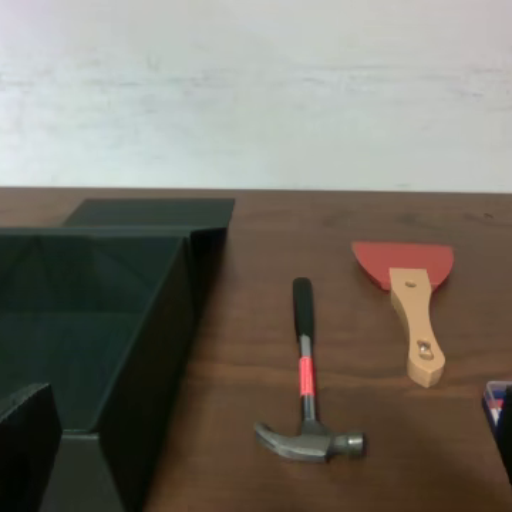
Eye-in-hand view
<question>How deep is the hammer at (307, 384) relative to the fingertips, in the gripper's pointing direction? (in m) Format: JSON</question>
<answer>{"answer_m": 0.176}</answer>
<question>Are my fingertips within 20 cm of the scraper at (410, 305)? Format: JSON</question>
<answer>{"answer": false}</answer>
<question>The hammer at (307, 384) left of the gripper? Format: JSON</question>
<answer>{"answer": false}</answer>
